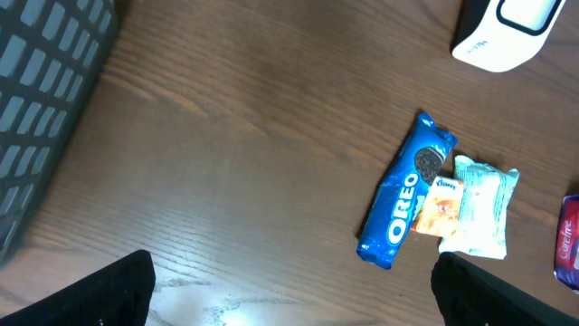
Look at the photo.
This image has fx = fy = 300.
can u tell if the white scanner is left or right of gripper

Right

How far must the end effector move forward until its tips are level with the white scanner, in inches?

Approximately 12.0 in

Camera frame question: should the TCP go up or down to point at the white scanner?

Up

